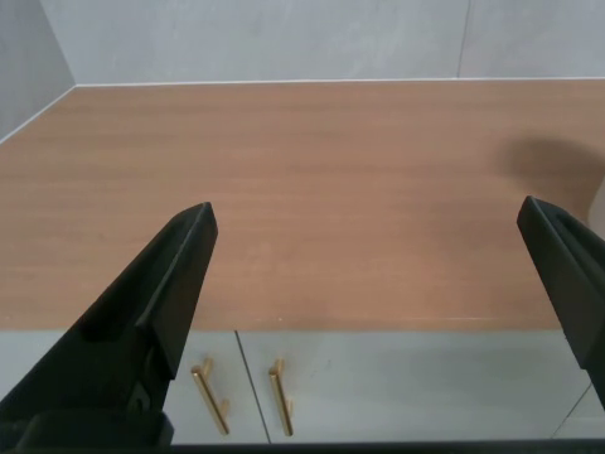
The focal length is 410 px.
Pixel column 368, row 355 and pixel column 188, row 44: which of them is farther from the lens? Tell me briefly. It's pixel column 188, row 44.
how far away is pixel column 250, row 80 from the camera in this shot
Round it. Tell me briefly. Somewhere near 84 cm.
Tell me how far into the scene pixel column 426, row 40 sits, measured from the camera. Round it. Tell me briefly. That's 76 cm.
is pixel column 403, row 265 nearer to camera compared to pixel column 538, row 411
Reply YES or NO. YES
